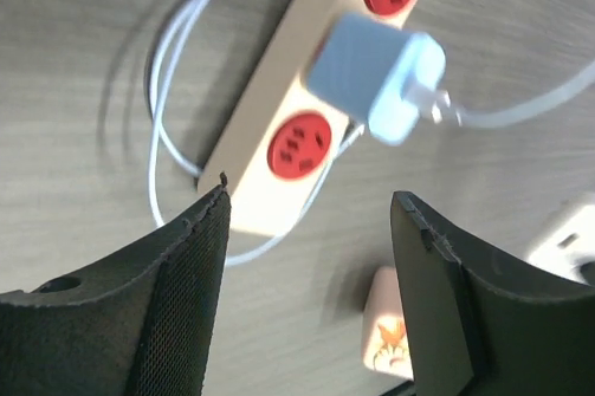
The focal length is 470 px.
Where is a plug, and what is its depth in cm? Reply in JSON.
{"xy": [376, 71], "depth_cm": 17.8}
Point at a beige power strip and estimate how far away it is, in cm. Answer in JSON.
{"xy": [271, 183], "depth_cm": 22.0}
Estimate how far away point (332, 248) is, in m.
0.330
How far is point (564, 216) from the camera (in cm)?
28.9
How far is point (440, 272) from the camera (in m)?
0.092
